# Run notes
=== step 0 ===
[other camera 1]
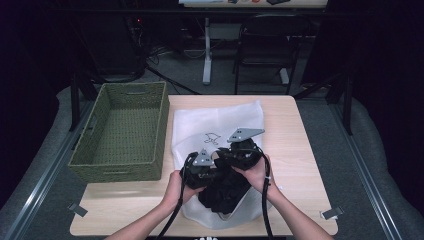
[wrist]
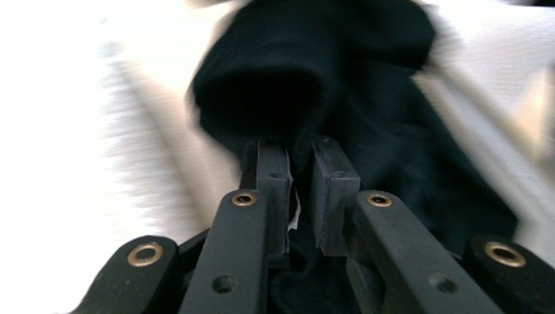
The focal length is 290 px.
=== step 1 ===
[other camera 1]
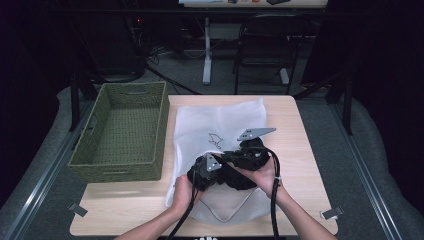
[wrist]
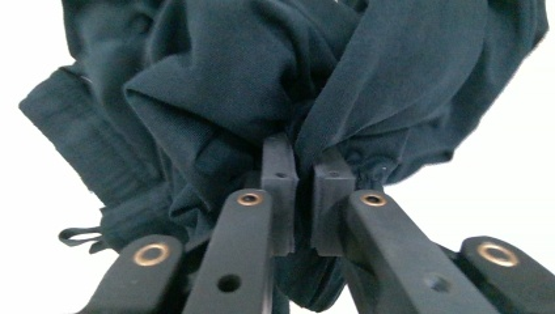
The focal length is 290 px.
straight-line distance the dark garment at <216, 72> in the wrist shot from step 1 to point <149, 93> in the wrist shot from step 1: 2.3 centimeters
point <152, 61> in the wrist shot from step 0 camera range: 24.1 centimeters
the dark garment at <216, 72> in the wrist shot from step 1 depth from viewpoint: 9.5 centimeters
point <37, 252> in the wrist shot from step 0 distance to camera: 16.4 centimeters
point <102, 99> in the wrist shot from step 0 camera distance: 22.1 centimeters
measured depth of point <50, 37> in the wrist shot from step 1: 23.1 centimeters
